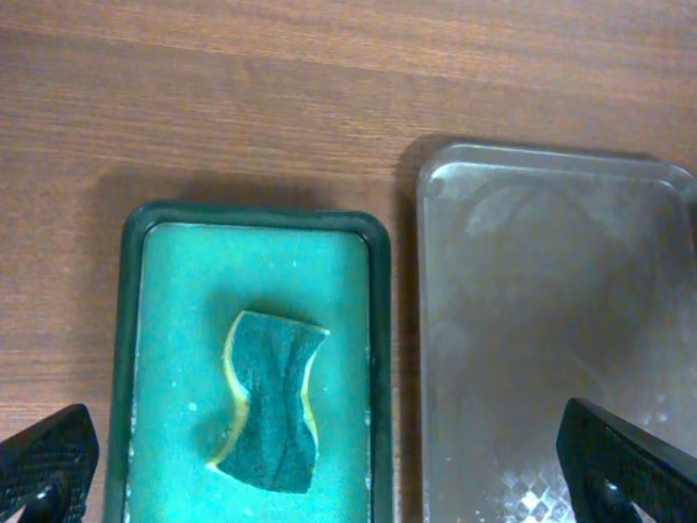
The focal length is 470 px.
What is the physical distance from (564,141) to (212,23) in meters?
0.343

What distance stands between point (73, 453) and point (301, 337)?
0.254 metres

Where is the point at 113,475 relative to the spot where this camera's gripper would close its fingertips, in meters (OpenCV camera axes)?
(-0.145, 0.103, 0.197)

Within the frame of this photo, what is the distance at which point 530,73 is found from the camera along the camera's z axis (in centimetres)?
46.8

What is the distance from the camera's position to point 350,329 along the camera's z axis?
0.371 m

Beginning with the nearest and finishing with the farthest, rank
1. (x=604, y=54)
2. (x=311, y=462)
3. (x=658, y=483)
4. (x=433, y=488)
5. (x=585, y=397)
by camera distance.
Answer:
(x=658, y=483), (x=311, y=462), (x=433, y=488), (x=585, y=397), (x=604, y=54)

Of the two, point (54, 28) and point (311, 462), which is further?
point (54, 28)

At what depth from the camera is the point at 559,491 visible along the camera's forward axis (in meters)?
0.390

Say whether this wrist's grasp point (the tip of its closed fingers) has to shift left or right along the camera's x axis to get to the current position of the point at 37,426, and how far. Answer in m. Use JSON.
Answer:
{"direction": "left", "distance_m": 0.049}

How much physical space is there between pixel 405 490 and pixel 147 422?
19.9 cm

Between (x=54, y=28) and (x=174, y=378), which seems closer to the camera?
(x=174, y=378)

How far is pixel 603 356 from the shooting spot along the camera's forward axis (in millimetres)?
423

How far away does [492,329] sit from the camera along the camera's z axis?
404 millimetres

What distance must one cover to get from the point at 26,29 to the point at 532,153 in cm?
44.0

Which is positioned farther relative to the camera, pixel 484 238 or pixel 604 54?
pixel 604 54

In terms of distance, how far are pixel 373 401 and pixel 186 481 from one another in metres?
0.145

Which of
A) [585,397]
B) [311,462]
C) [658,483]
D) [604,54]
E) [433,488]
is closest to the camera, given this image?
[658,483]

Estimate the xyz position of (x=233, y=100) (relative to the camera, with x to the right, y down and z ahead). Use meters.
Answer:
(-0.097, -0.135, 0.392)

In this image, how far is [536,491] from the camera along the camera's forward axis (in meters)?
0.385

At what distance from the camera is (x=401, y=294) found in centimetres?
39.2

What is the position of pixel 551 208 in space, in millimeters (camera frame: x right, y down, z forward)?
(187, -49, 442)

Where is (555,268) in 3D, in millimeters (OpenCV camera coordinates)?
(186, 6, 430)

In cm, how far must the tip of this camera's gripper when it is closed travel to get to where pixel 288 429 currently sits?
24.6

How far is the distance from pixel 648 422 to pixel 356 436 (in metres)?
0.267

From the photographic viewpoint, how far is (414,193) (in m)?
0.413

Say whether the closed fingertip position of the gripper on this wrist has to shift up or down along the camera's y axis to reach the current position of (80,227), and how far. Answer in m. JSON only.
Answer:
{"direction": "up", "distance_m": 0.060}

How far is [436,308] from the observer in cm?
39.6
